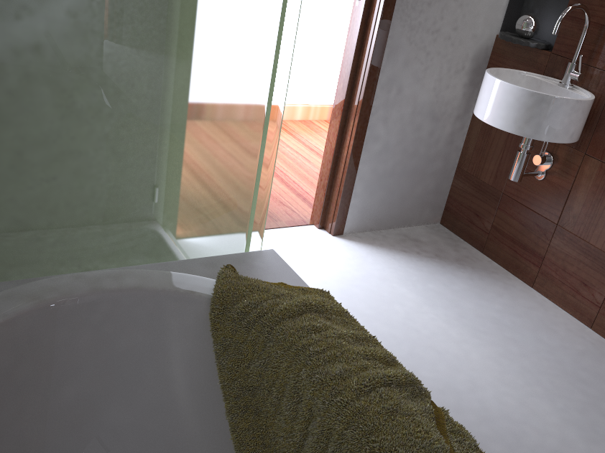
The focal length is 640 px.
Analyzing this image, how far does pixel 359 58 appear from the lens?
2.63 meters

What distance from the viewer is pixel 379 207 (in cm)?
298

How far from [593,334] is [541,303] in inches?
9.7

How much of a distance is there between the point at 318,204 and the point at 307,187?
45 centimetres

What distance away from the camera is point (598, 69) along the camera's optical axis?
8.01ft

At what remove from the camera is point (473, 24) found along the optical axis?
2752 mm

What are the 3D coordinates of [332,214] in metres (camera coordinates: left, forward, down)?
(-0.14, 2.90, -0.06)

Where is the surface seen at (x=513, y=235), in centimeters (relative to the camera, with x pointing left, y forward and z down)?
(-95, 286, 4)

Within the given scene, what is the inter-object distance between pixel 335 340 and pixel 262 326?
16cm

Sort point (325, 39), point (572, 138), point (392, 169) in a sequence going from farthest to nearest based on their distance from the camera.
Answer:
1. point (325, 39)
2. point (392, 169)
3. point (572, 138)

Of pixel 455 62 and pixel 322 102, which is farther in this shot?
pixel 322 102

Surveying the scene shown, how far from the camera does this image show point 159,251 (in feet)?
5.21

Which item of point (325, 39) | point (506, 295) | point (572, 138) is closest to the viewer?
point (572, 138)

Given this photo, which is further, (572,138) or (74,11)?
(572,138)

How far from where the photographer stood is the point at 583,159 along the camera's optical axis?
2524 mm

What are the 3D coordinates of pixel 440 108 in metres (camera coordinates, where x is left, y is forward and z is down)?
(-0.62, 2.88, -0.54)

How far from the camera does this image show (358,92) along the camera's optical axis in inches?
104

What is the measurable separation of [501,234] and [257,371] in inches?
74.7

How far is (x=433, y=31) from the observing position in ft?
8.72

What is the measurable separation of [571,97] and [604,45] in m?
0.22

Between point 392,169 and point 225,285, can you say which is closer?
point 225,285

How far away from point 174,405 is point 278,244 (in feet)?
4.37

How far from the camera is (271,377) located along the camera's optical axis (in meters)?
1.32
